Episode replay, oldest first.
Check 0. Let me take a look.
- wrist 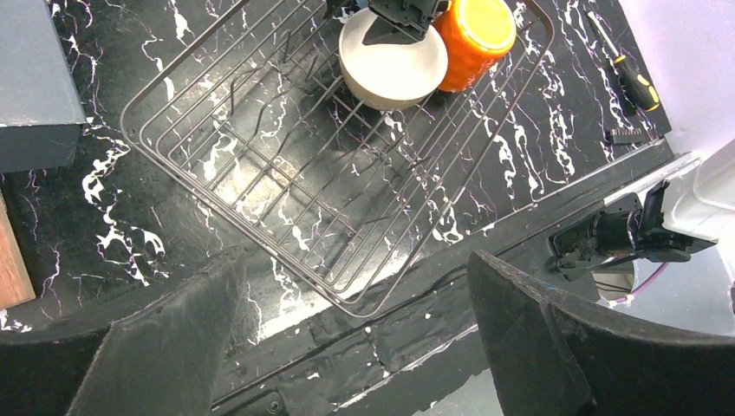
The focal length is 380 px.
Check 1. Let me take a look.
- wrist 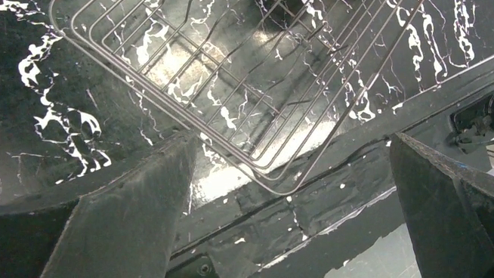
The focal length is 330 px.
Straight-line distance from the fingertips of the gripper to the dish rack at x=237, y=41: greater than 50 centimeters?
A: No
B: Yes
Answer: A
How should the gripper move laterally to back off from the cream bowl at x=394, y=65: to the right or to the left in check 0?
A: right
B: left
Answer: B
